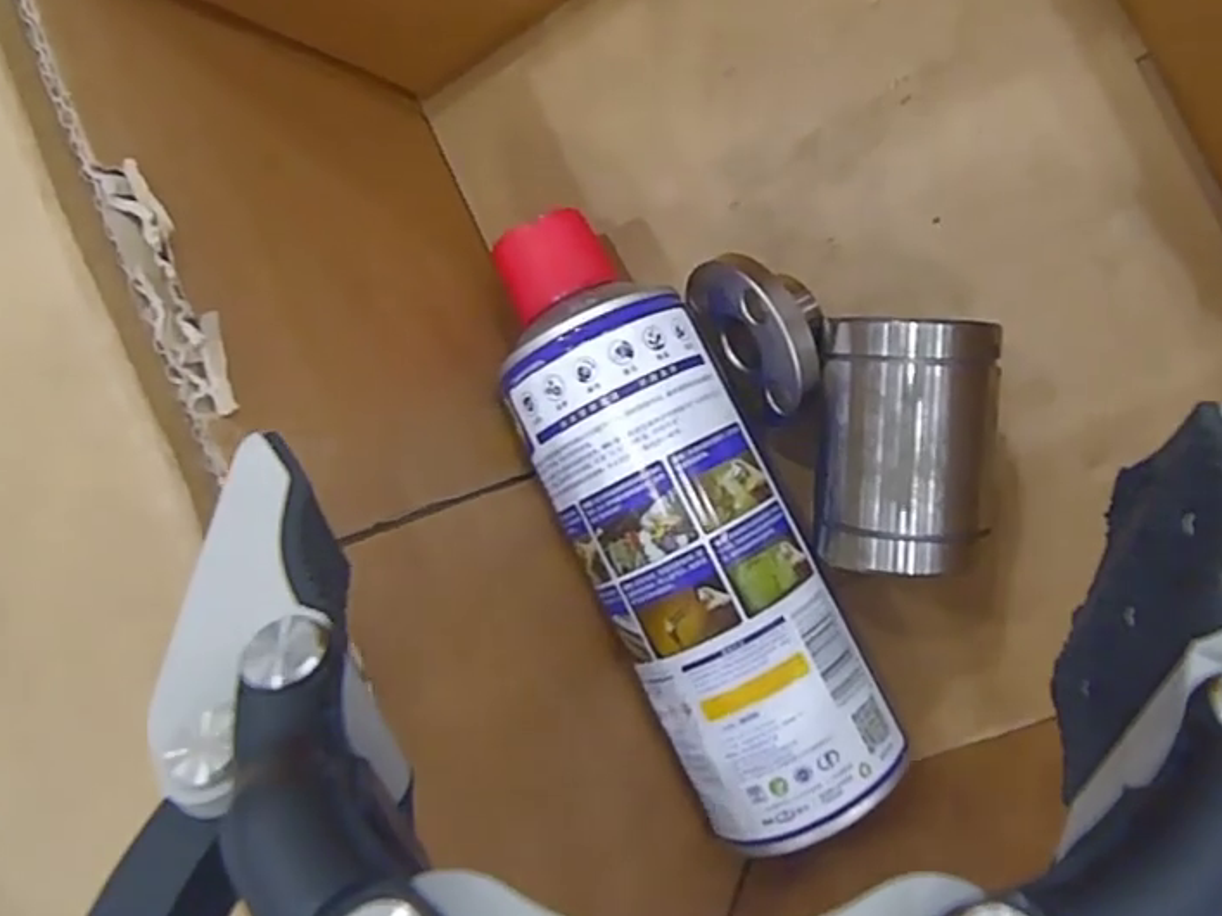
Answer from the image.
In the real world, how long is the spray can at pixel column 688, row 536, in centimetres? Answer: 19.4 cm.
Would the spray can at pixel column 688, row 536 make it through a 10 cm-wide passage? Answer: Yes
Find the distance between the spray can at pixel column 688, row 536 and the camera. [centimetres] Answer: It's 22.5 cm away.
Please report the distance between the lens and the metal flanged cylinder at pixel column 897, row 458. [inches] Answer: I'd say 8.9 in.
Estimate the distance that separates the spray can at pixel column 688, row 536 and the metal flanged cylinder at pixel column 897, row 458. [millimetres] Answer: They're about 61 mm apart.
